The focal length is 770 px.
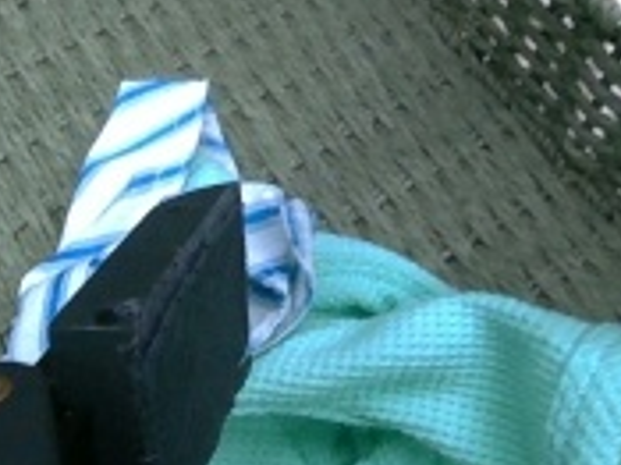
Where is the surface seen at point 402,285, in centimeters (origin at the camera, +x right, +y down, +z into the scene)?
(2.5, 1.4, 20.1)

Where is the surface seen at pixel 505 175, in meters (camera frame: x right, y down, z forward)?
(0.059, -0.017, 0.226)

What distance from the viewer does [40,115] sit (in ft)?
0.82

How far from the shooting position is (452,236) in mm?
220

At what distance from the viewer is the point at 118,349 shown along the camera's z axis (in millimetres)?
71

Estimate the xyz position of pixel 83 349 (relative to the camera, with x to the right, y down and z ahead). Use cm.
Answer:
(-2.0, 1.0, 7.2)

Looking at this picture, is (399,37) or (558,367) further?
(399,37)

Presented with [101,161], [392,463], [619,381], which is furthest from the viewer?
[101,161]

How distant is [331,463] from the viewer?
19.1 cm

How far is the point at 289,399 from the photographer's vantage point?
0.17 m

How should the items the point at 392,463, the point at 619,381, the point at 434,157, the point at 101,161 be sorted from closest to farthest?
the point at 619,381 < the point at 392,463 < the point at 101,161 < the point at 434,157

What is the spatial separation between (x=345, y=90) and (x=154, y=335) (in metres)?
0.18

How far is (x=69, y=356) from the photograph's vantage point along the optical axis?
72 millimetres

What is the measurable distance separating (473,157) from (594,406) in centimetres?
10.2

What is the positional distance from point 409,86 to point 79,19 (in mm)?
112

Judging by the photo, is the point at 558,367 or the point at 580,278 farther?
the point at 580,278

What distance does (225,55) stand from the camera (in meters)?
0.25

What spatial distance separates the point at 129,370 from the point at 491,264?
0.16 m

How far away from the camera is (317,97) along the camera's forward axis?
0.795 ft

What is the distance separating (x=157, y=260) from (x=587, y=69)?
141 mm

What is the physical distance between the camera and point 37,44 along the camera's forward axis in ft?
0.86
